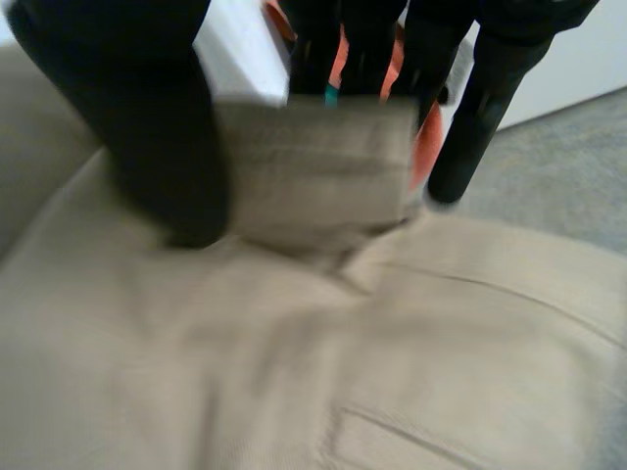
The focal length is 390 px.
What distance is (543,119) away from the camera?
0.80 meters

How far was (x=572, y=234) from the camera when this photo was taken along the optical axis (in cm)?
64.5

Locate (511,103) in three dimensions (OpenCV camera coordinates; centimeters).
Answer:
(41.4, -26.4, 78.6)

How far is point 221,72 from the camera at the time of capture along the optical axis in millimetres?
308

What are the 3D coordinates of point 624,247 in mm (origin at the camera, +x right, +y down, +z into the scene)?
(489, 24, 595)

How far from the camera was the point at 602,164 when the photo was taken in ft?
2.25

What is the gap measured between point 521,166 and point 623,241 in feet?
0.76

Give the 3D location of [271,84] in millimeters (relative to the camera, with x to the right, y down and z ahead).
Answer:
(-38, -144, 378)

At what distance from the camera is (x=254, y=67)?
35.2 centimetres

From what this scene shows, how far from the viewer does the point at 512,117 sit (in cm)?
80.3

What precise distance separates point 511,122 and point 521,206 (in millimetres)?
207

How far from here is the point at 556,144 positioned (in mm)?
753

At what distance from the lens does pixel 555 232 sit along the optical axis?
660mm

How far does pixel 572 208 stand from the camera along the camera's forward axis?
669mm

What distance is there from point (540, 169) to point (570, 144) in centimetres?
7.6
